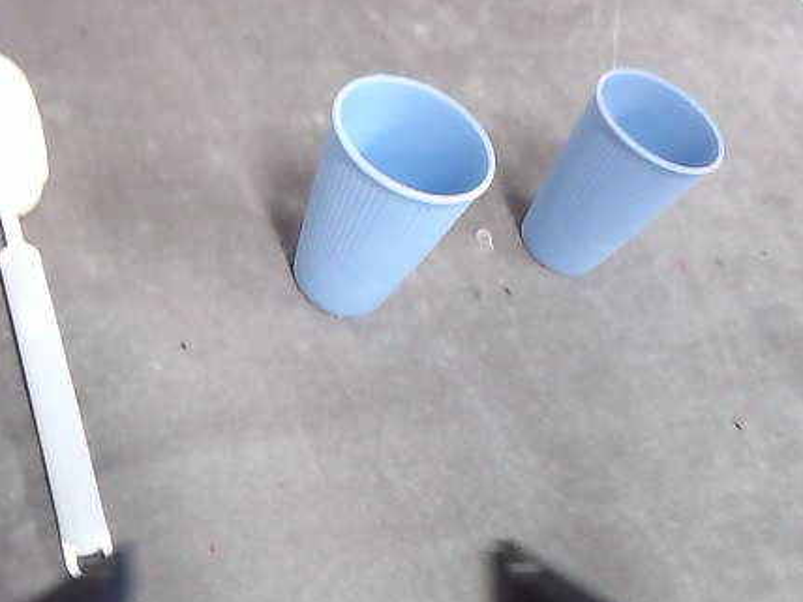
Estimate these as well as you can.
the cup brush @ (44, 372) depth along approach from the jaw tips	9.5 inches
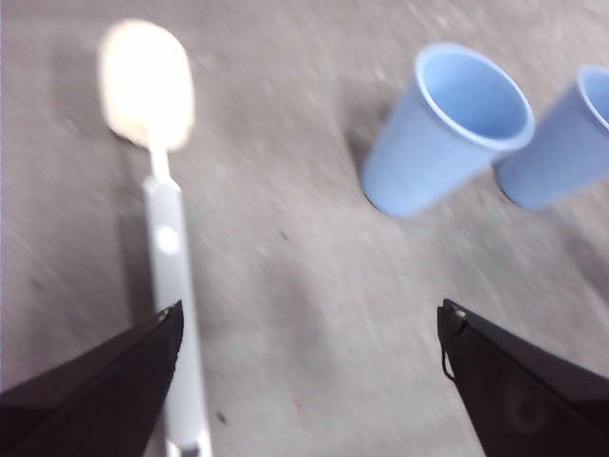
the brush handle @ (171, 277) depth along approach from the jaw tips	4.1 inches
